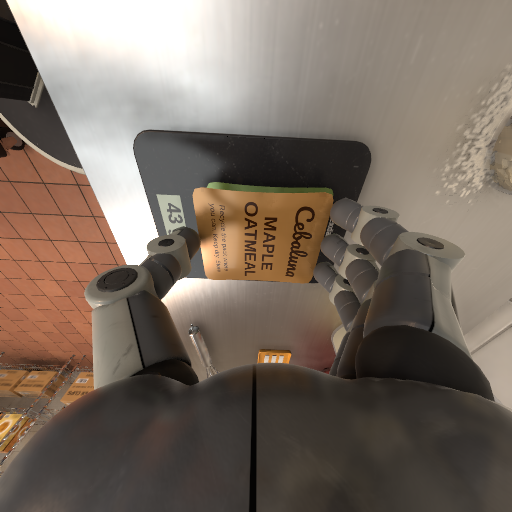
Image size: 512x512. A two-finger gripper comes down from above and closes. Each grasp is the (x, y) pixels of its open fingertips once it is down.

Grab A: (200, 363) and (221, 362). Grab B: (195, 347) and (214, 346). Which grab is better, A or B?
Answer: B

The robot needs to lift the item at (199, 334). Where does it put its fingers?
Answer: [[186, 338], [220, 350]]

